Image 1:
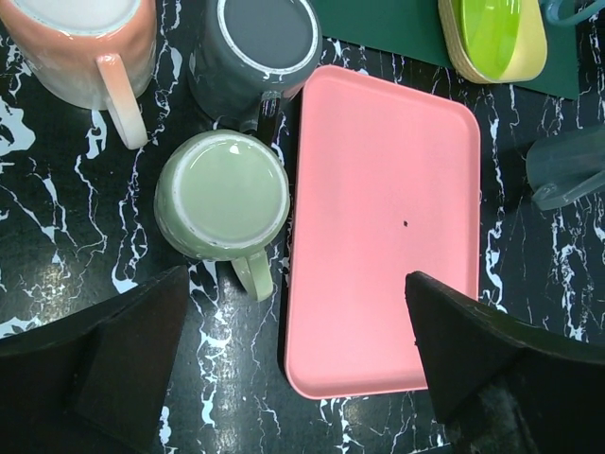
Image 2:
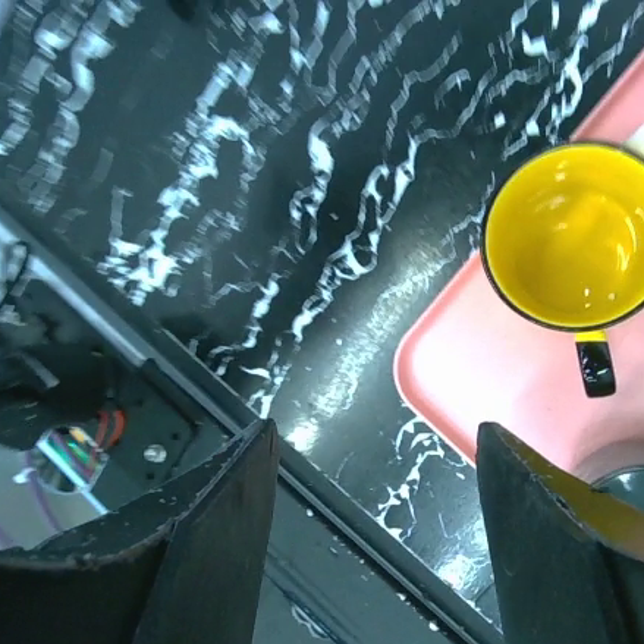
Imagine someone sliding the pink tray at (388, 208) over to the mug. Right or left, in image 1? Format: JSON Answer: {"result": "left"}
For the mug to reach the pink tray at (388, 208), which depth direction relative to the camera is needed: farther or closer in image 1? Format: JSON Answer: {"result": "farther"}
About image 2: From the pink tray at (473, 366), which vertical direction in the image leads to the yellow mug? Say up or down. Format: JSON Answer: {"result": "up"}
